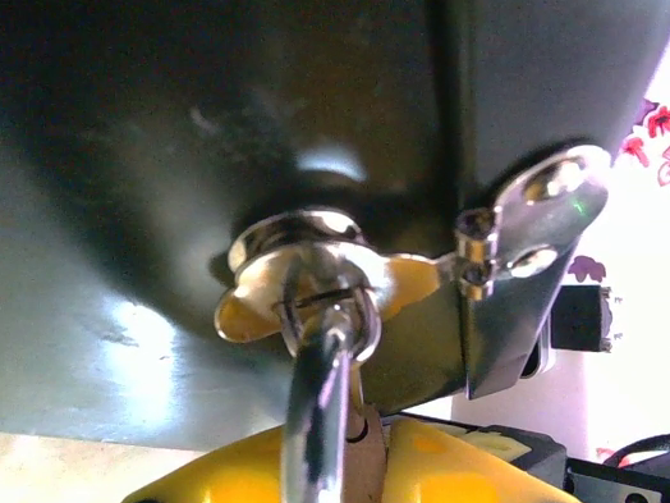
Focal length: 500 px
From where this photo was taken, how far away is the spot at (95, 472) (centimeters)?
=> 16.1 centimeters.
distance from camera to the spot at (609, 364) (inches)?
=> 22.1 inches.
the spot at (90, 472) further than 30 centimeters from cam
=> No.
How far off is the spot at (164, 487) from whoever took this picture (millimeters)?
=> 66 millimeters.
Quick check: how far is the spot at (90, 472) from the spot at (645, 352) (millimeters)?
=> 583 millimeters.
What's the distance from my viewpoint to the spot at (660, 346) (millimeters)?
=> 551 millimeters.
